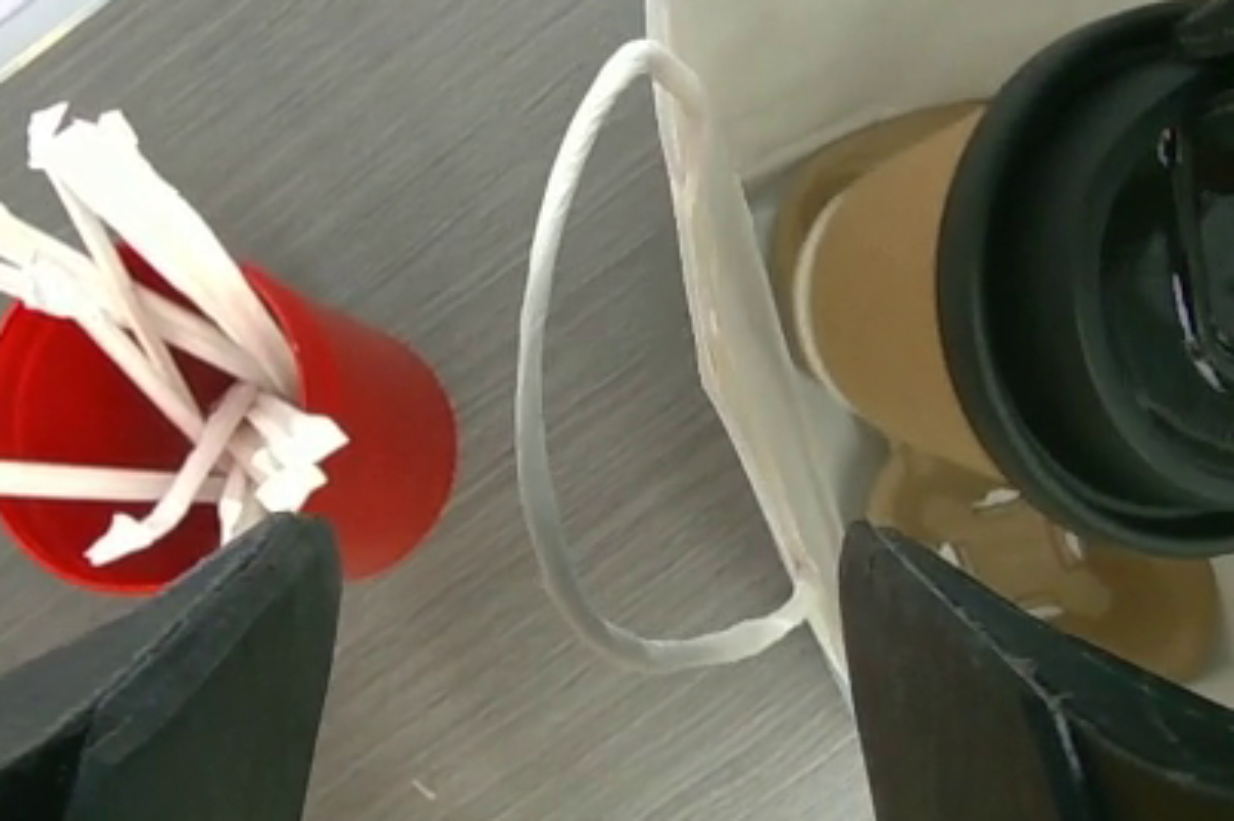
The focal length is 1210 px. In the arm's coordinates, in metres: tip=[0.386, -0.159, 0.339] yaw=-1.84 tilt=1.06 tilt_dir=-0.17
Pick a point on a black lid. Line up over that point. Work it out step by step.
Black lid: at (1192, 329)
Where the gripper would land: (737, 587)
Offset right in the picture ≈ 0.084 m
Offset up in the picture ≈ 0.033 m
Picture right, in the arm's axes = (cos(yaw), sin(yaw)) = (cos(-1.84), sin(-1.84)) = (-0.266, -0.964)
Picture up, in the arm's axes = (-sin(yaw), cos(yaw)) = (0.964, -0.266)
Move = offset right · picture right + offset up · picture up = 0.084 · (-0.266, -0.964) + 0.033 · (0.964, -0.266) = (0.009, -0.090) m
New position = tip + move = (0.386, -0.159) + (0.009, -0.090) = (0.395, -0.249) m
Distance to move = √(0.009² + (-0.090)²) = 0.090 m
Lined up to begin with (within 0.02 m)? 0.090 ≥ 0.02, so no
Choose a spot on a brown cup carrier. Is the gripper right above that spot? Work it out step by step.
Brown cup carrier: at (1149, 611)
Where the gripper would land: (737, 587)
Offset right in the picture ≈ 0.150 m
Offset up in the picture ≈ -0.009 m
Picture right, in the arm's axes = (cos(yaw), sin(yaw)) = (cos(-1.84), sin(-1.84)) = (-0.266, -0.964)
Picture up, in the arm's axes = (-sin(yaw), cos(yaw)) = (0.964, -0.266)
Move = offset right · picture right + offset up · picture up = 0.150 · (-0.266, -0.964) + (-0.009) · (0.964, -0.266) = (-0.049, -0.142) m
New position = tip + move = (0.386, -0.159) + (-0.049, -0.142) = (0.337, -0.301) m
Distance to move = √((-0.049)² + (-0.142)²) = 0.150 m
Lined up (within 0.02 m)? 0.150 ≥ 0.02, so no
